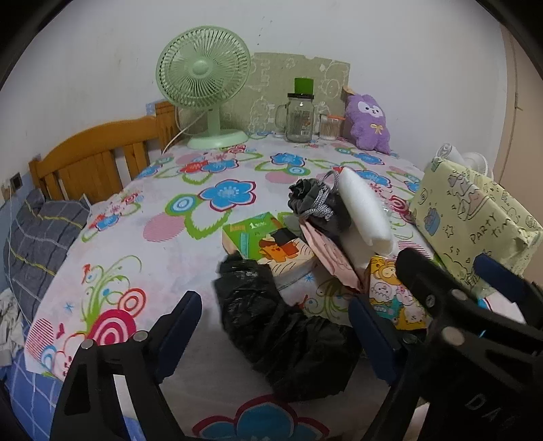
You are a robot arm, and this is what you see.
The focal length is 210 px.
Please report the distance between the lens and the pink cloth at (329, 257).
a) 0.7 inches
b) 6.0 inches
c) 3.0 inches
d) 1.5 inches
b)
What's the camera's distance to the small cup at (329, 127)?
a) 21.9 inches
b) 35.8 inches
a)
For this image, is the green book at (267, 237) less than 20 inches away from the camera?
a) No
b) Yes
b)
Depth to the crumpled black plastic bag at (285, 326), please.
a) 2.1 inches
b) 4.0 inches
b)
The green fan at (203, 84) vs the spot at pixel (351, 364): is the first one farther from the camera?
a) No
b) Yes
b)
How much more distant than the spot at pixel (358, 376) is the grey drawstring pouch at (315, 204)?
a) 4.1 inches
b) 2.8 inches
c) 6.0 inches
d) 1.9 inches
b)
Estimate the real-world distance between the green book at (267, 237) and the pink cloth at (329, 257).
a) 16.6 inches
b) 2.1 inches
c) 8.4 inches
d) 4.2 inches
b)
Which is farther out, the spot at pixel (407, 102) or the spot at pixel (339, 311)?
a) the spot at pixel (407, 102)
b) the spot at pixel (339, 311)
a)
